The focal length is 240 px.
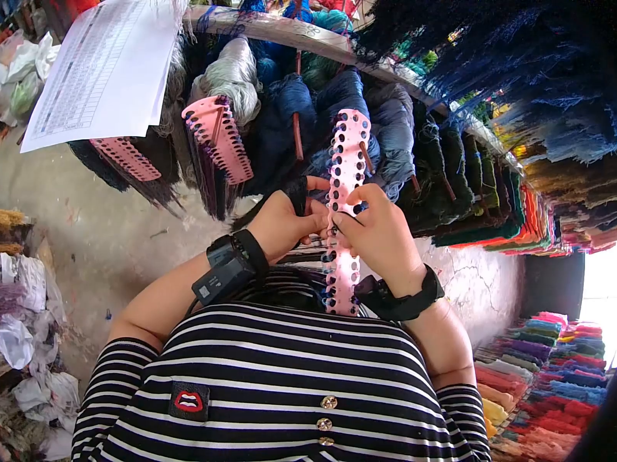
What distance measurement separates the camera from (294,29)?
0.273m

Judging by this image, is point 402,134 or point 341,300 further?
point 402,134

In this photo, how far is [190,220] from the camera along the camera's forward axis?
47.72 inches

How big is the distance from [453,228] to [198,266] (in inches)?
32.55

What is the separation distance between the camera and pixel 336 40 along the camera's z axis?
0.997 ft

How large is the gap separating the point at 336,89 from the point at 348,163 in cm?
15.7

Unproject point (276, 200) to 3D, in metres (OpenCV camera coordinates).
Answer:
(-0.039, -0.038, 0.292)

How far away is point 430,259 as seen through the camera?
1.974 m

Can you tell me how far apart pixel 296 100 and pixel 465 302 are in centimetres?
274.9

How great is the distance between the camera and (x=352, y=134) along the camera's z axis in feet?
1.010

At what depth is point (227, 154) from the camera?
374 mm

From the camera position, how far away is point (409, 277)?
245 mm

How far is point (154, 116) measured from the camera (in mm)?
202

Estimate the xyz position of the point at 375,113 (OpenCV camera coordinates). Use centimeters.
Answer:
(12.7, -21.6, 38.8)

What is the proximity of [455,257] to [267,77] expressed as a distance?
7.710ft

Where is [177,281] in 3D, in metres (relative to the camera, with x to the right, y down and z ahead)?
(-0.158, 0.062, 0.253)

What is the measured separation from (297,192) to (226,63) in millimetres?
209

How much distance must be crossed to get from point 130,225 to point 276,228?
1.242 meters

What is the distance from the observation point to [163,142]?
1.265 ft
